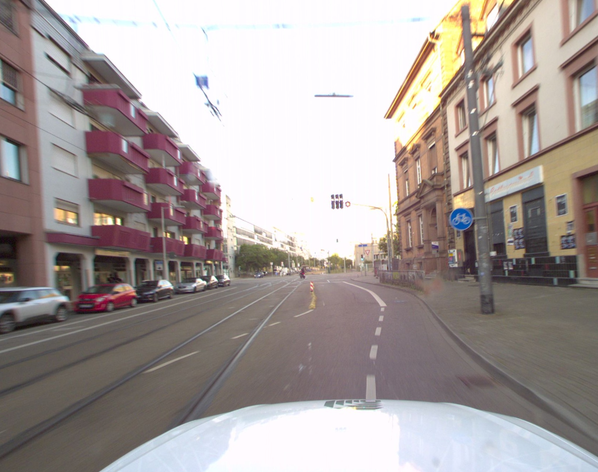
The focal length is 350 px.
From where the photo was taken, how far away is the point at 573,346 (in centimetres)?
479

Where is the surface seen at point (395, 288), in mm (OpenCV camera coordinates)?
(6324, 3360, 21454)

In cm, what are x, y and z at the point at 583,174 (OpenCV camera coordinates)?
(931, -201, 1031)

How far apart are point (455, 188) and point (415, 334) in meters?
14.9

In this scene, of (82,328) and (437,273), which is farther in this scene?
(437,273)

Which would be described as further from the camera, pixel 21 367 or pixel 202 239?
pixel 202 239

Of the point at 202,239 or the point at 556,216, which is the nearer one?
the point at 556,216

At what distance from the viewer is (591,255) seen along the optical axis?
10.2 m

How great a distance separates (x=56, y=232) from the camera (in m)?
19.7

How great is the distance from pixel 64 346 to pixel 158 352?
3.62 metres

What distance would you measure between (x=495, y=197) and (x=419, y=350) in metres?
11.9

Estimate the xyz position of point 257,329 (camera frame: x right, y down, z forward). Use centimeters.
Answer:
(-105, 249, 933)

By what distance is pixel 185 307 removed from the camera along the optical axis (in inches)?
733

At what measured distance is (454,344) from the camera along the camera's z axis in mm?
6324

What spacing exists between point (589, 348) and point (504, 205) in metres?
11.7

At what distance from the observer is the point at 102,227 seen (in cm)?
2236

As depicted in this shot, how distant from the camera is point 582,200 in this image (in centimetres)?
1057

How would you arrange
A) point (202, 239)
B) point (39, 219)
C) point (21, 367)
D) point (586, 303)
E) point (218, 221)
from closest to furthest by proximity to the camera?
point (21, 367)
point (586, 303)
point (39, 219)
point (202, 239)
point (218, 221)

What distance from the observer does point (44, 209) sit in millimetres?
19111

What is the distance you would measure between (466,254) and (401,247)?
12.3 metres

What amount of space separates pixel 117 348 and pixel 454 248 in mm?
17953

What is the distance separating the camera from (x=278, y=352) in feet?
20.8

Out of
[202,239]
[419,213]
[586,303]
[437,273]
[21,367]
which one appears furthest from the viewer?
[202,239]
